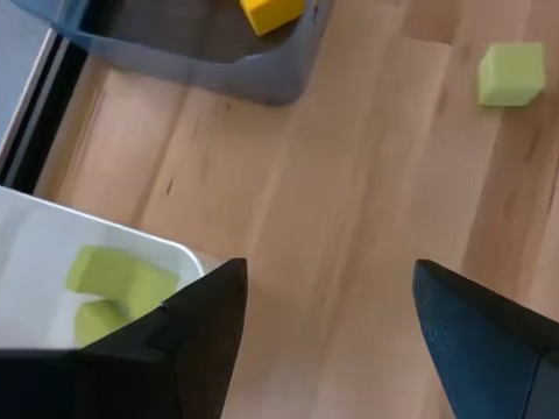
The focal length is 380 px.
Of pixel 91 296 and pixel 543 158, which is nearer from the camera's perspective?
pixel 543 158

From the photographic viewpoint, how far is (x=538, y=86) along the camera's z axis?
22.0 cm

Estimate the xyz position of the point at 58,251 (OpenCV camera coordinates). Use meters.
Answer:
(-0.164, 0.032, 0.288)

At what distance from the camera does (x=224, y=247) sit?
270 millimetres

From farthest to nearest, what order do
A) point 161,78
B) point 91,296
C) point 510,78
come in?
1. point 161,78
2. point 91,296
3. point 510,78

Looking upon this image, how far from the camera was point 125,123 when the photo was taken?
0.300 m

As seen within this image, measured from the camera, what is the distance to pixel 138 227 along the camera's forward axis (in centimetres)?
28.4

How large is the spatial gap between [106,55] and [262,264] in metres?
0.193

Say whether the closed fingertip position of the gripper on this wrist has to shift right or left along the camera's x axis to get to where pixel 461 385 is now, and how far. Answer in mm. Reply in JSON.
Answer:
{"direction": "right", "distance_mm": 23}

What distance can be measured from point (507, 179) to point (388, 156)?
0.261ft

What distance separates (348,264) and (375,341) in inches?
2.06

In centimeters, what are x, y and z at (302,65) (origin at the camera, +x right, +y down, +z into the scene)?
(1.5, -9.3, 24.5)

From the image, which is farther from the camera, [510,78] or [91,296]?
[91,296]

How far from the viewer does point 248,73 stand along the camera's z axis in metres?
0.229

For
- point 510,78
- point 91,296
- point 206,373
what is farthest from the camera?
point 91,296

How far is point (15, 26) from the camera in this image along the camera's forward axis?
1.026 feet

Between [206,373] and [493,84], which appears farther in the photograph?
[493,84]

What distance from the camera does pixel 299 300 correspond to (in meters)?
0.254

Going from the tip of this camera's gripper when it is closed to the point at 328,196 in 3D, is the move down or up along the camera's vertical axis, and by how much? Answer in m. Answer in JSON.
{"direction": "up", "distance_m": 0.029}

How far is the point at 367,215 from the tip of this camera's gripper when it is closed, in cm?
15.3

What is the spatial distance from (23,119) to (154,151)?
0.101 meters

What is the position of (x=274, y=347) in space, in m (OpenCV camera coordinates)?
(-0.003, 0.093, 0.253)

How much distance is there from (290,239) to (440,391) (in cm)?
13.7

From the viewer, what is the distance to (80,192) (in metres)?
0.298

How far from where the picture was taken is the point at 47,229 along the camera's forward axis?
293mm

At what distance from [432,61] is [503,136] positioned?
0.240 ft

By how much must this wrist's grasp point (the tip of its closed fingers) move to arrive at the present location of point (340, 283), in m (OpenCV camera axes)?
(0.025, 0.030, 0.143)
